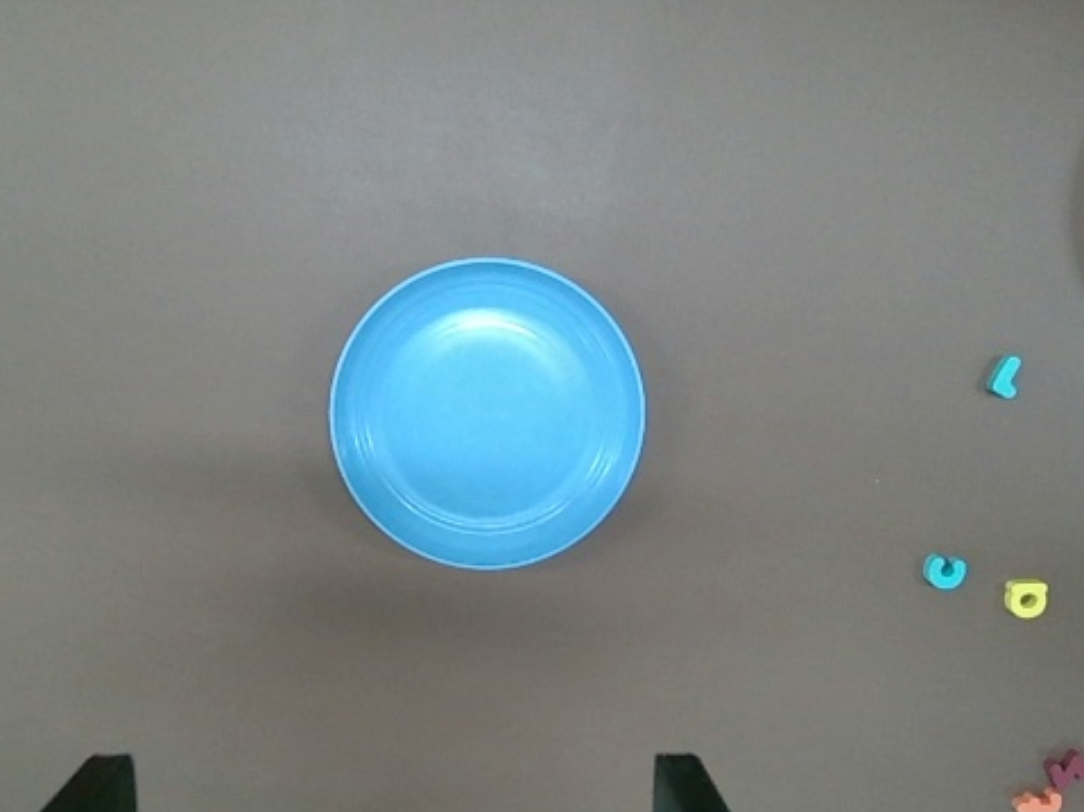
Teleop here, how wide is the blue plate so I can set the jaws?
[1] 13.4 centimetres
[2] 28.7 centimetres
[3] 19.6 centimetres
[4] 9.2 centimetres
3
